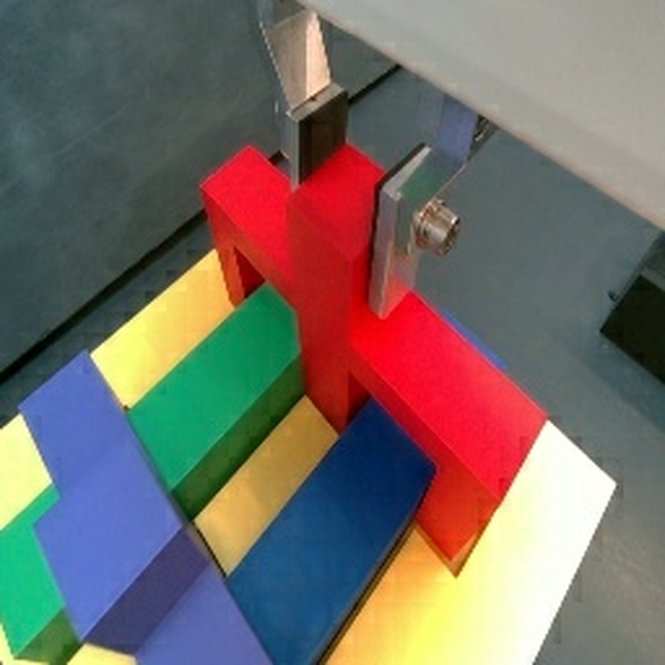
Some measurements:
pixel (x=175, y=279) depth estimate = 0.32 meters
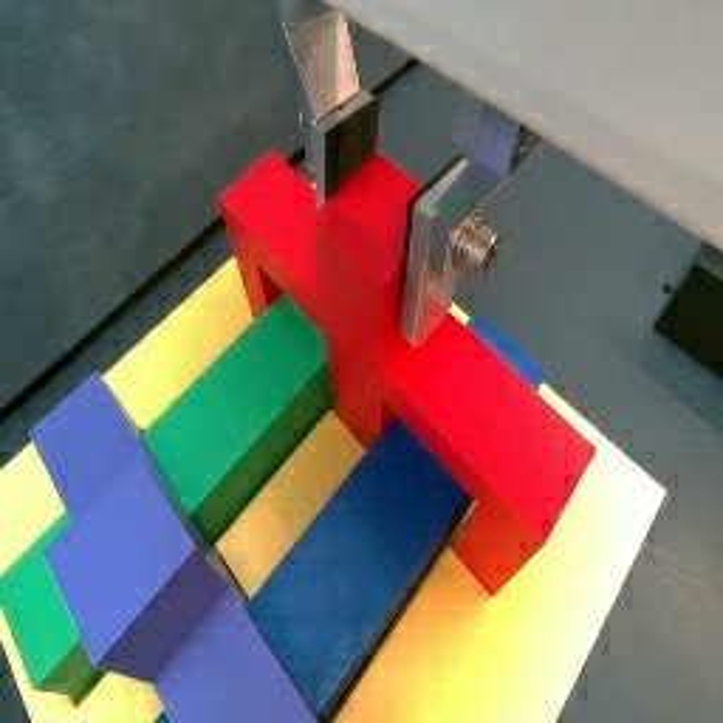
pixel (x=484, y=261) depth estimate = 0.11 meters
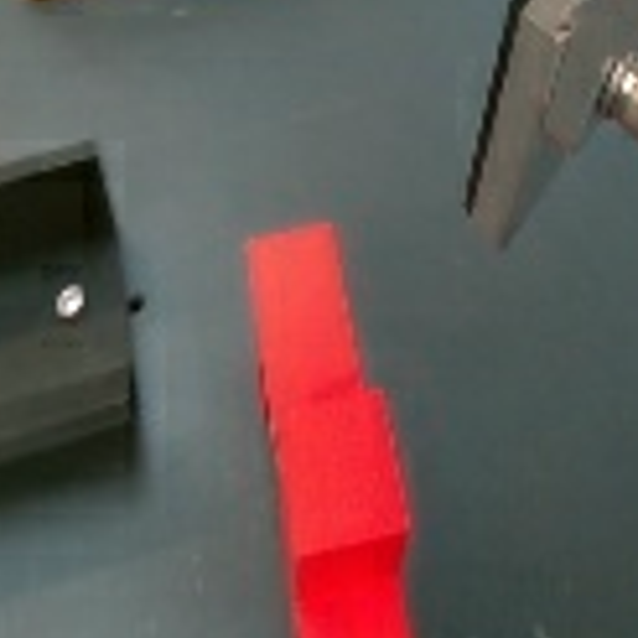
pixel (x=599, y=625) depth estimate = 0.31 meters
